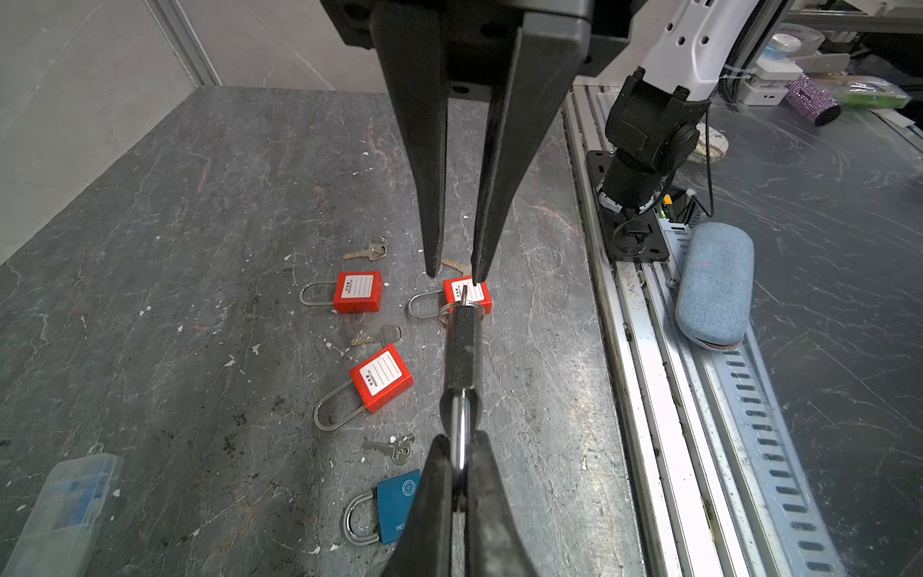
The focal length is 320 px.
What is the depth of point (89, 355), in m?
0.322
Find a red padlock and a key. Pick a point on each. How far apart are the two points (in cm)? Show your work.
Red padlock: pixel (360, 287), depth ≈ 34.5 cm
Key: pixel (389, 335), depth ≈ 33.3 cm
Gap in the image plane ≈ 5.7 cm
Depth gap = 34.5 - 33.3 = 1.2 cm
Total distance = √(gap in the image plane² + depth gap²) = √(5.7² + 1.2²) = 5.8 cm
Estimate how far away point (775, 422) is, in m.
0.286
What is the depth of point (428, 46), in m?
0.086
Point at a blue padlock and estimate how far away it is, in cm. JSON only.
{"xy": [395, 491], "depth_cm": 24.6}
